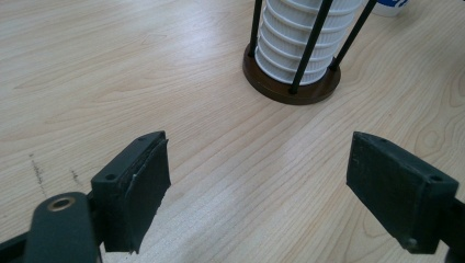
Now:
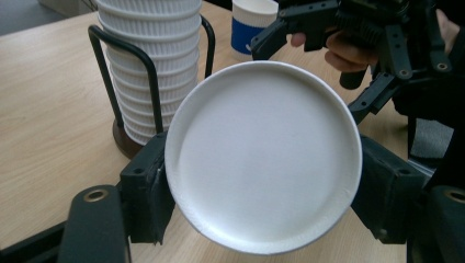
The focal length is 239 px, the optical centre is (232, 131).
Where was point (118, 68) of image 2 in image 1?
out of view
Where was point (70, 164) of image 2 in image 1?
[204, 83]
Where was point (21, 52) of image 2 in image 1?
out of view
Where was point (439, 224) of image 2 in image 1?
on the gripper
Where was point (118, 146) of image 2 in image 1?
[248, 75]
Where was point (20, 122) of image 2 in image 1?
[162, 38]
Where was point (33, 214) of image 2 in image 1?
[175, 118]
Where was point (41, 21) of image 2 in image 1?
out of view
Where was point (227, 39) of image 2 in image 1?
out of view
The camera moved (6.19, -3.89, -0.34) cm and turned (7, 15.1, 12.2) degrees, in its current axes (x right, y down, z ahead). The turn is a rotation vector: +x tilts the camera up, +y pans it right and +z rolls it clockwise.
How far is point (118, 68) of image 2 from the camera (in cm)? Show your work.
In image 1: out of view, so can't triangulate
Depth ≈ 18.9 cm
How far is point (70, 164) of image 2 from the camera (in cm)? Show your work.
In image 1: (204, 83)
Lens distortion: small
Corrected for the turn = (204, 83) rotated by (-7, -15.1, -12.2) degrees = (131, 125)
Disparity in x = 131 - 70 = 61 px
Pixels from centre = 131 - 232 = -101 px
Depth = (focal length × move right - pixels from centre × move ahead) / disparity = (239 × 6.19 - (-101) × (-0.34)) / 61 = (1479.41 - 34.34) / 61 = 1445.07 / 61 = 23.7 cm
